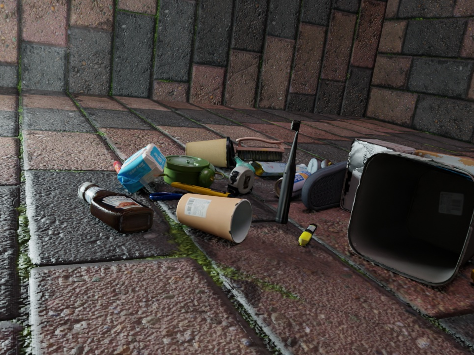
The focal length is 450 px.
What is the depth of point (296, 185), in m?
1.113
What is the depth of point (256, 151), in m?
1.310
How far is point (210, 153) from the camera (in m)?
1.268
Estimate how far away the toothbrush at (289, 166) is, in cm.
90.5
